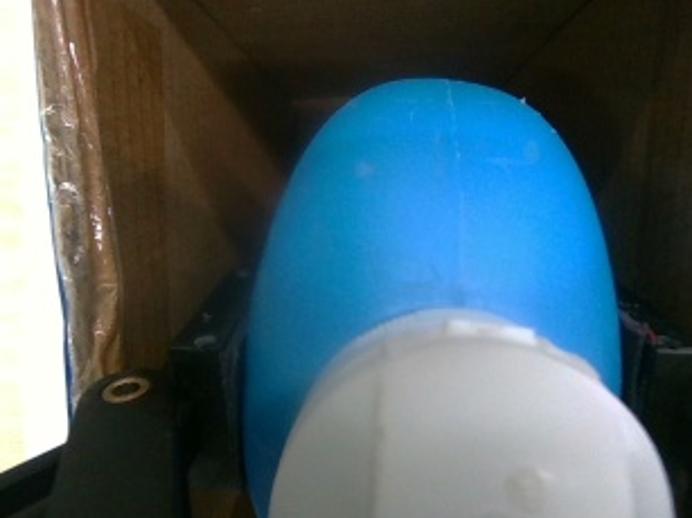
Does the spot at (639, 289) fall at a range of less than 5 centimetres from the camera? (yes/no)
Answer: No.
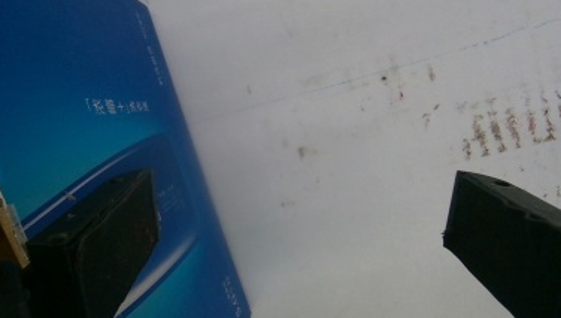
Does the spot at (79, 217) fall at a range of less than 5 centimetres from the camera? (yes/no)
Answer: No.
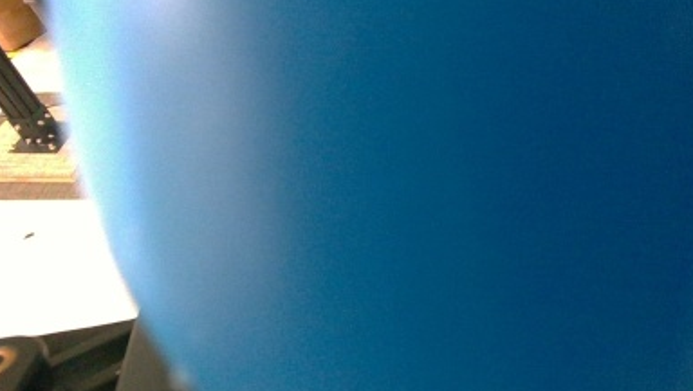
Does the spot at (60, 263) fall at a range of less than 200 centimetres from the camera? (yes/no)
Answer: Yes.
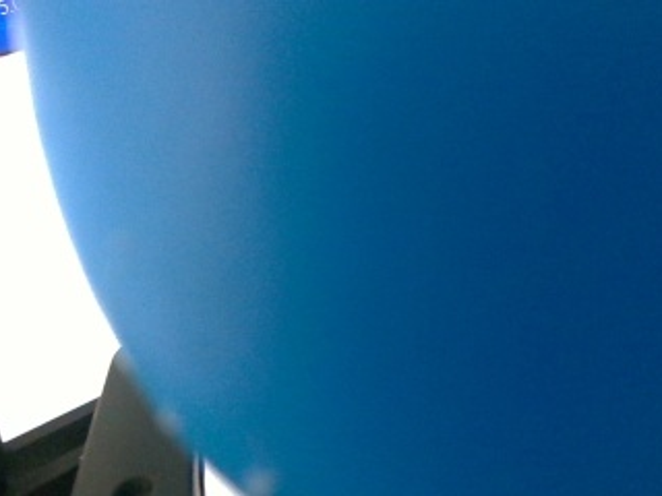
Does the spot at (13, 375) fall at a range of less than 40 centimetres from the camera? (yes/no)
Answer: Yes.
